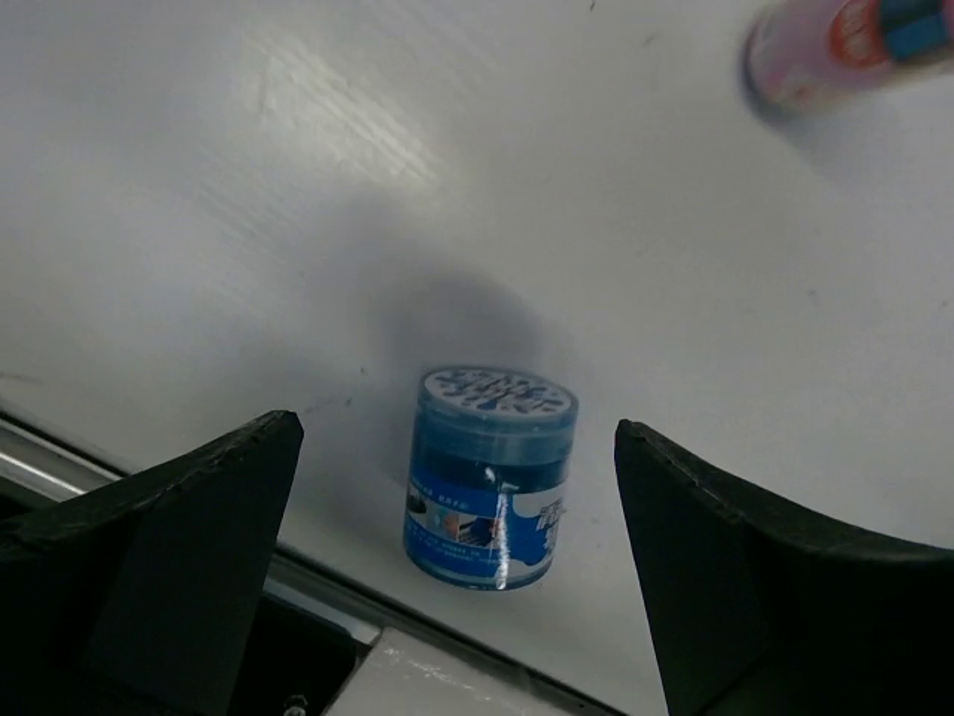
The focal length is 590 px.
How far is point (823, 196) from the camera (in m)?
0.27
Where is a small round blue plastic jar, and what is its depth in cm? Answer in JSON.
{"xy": [495, 428], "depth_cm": 21.2}
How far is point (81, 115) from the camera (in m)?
0.21
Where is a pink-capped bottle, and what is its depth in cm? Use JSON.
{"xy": [816, 52], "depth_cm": 20.7}
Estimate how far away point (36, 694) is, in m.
0.07
